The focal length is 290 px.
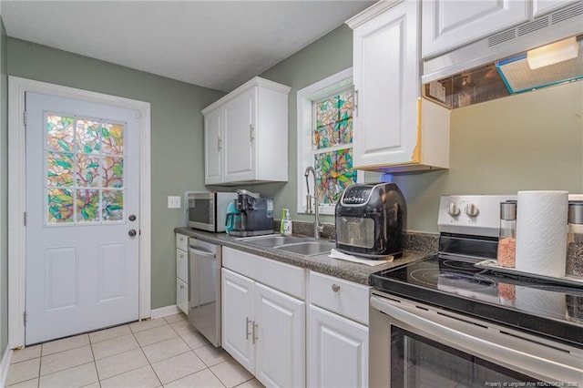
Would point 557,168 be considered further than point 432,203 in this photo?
No

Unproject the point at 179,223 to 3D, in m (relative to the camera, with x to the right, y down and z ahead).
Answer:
(-1.15, 0.31, 2.96)

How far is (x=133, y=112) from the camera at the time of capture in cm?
270

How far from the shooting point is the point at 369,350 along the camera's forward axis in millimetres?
1076

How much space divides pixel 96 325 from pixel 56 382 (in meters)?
0.72

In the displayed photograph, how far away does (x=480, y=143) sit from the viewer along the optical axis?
4.48 feet

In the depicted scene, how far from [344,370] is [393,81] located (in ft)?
4.29

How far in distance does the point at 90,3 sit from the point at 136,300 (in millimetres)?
2372

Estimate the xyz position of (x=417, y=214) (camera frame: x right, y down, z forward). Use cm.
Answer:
(70, 11, 159)

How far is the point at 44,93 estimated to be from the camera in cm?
230

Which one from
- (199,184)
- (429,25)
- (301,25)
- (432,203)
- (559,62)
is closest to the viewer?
(559,62)

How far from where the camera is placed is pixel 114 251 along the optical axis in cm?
259

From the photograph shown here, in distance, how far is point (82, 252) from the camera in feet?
8.02

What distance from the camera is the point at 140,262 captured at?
2709 mm

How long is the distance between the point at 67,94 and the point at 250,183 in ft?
5.54

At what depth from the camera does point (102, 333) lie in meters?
2.45

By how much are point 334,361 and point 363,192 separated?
75 cm

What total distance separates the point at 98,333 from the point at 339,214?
2.41m

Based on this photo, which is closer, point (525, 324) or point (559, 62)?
point (525, 324)

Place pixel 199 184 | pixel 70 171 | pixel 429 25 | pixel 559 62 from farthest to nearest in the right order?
pixel 199 184
pixel 70 171
pixel 429 25
pixel 559 62

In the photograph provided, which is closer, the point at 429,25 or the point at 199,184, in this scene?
the point at 429,25

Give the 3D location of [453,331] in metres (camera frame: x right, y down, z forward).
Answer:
(0.47, 0.39, 0.82)

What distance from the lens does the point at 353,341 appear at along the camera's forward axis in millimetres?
1142
